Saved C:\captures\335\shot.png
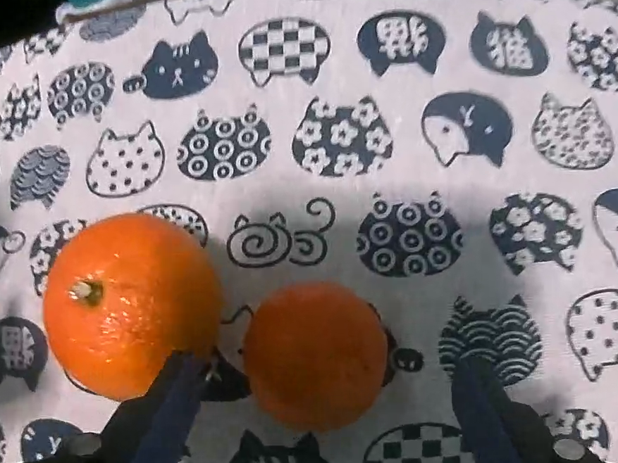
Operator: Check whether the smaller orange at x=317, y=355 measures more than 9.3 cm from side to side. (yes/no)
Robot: No
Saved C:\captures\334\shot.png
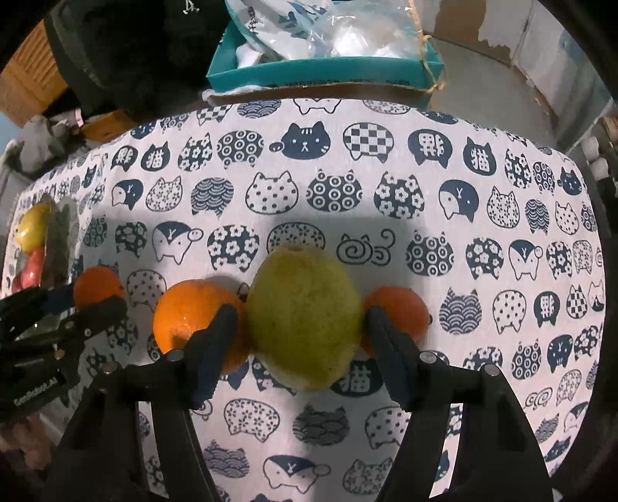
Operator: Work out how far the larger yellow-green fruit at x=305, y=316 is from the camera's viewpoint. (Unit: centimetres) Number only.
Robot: 9.4
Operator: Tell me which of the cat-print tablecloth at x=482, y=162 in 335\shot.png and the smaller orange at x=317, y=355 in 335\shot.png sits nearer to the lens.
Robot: smaller orange
